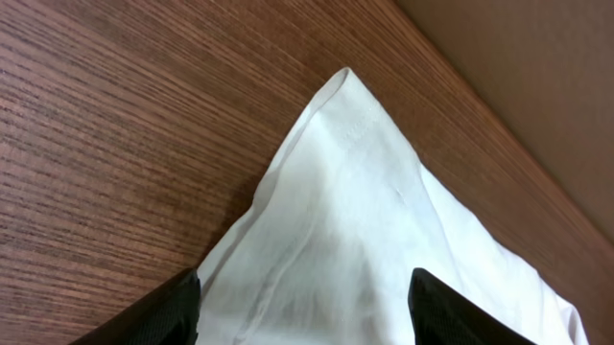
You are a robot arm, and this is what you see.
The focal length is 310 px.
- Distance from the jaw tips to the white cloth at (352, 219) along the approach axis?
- The white cloth at (352, 219) is 6.0 cm ahead.
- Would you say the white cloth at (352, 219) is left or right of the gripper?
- My answer: right.
